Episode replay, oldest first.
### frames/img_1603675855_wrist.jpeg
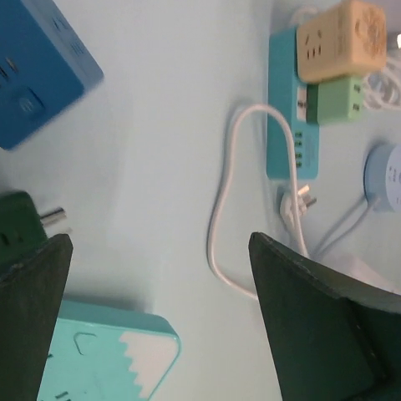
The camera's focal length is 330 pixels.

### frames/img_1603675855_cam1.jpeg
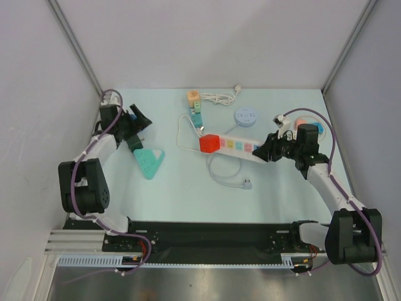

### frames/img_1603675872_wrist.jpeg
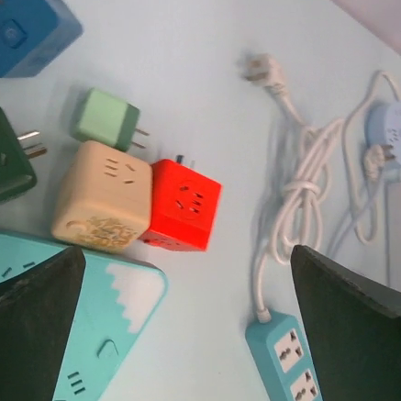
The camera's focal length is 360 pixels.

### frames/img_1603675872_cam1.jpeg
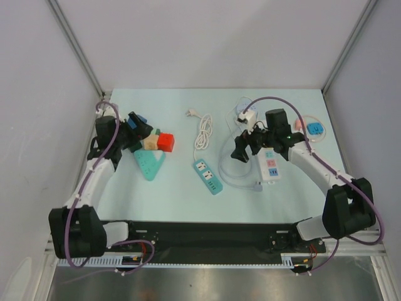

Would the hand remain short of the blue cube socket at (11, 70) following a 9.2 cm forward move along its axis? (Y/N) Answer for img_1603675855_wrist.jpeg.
N

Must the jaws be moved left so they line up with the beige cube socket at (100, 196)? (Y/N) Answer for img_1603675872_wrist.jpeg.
Y

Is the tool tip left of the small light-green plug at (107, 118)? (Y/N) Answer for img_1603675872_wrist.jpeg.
N

